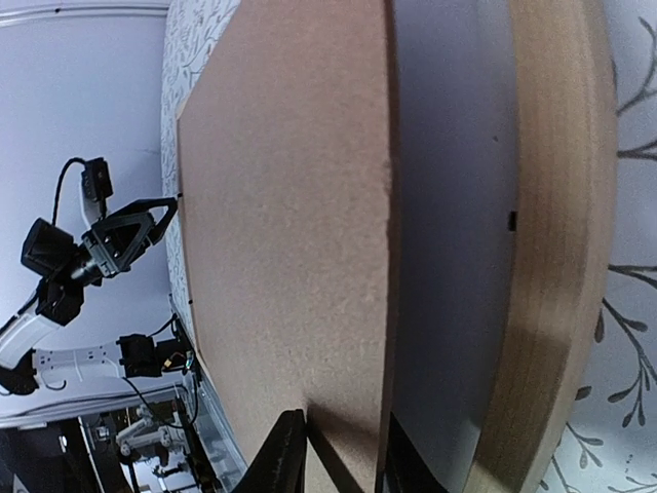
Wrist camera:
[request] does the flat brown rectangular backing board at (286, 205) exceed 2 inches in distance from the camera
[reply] yes
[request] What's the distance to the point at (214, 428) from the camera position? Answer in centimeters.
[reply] I'd estimate 63.4 centimeters.
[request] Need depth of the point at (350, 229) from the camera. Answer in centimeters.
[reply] That's 7.1 centimeters.
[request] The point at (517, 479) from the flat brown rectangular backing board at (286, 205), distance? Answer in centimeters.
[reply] Roughly 11.9 centimeters in a straight line.
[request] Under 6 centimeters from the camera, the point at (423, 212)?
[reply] no
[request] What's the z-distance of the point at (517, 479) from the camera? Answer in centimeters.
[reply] Close to 8.9 centimeters.
